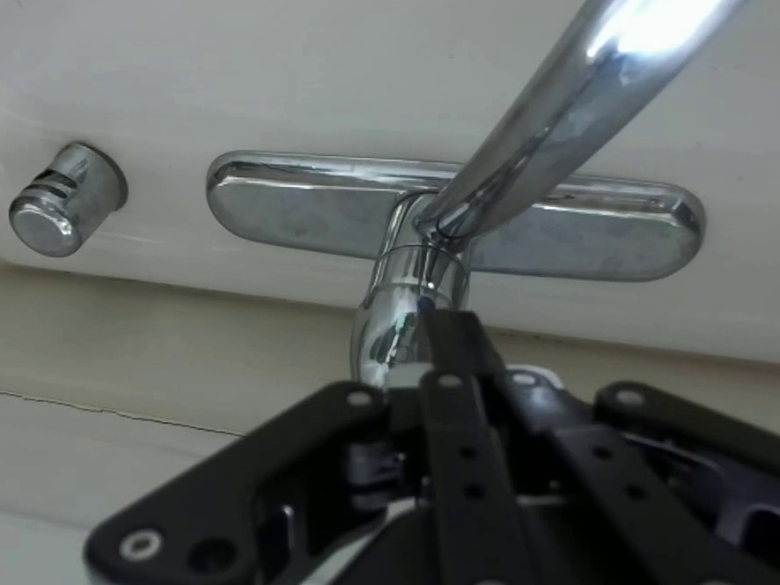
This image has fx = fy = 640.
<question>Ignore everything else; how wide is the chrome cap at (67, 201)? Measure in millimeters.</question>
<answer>43 mm</answer>
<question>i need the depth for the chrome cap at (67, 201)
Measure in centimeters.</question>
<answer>36.1 cm</answer>
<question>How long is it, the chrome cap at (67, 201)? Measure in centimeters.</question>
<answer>7.0 cm</answer>
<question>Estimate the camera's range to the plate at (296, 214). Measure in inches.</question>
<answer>14.4 in</answer>
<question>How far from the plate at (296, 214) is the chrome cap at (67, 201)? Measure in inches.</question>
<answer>5.0 in</answer>
